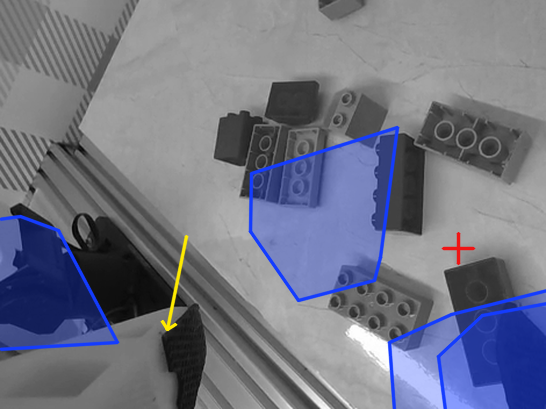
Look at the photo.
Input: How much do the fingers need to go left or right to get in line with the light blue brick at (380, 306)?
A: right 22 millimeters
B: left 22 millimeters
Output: A
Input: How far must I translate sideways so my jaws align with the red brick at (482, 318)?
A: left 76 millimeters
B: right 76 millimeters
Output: B
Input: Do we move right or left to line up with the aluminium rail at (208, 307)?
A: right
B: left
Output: B
